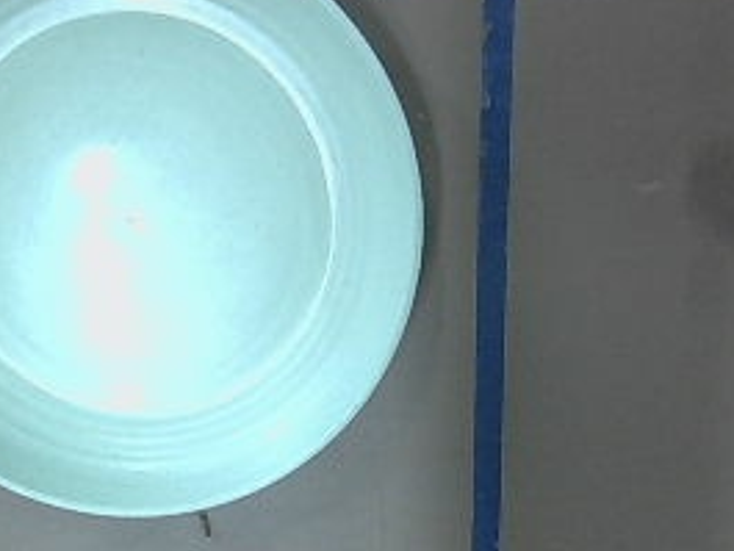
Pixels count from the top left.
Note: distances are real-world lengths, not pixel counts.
The spot at [616, 87] and the spot at [344, 519] sit about 7 inches from each other.
Measured in 3D, the distance from the spot at [491, 258] to the spot at [325, 488] is 4 inches.
In camera coordinates, the spot at [344, 519] has a depth of 18 inches.
From the viewpoint of this photo, the spot at [616, 87] is 17 inches away.
